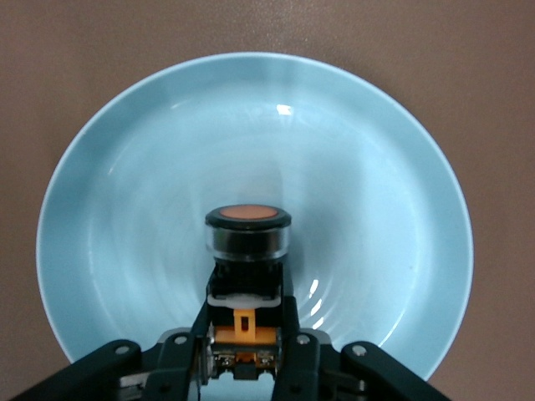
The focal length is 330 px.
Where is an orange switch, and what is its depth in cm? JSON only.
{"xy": [248, 251], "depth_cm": 11.9}
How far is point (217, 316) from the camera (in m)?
0.13
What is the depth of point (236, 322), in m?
0.12
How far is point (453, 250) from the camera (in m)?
0.14
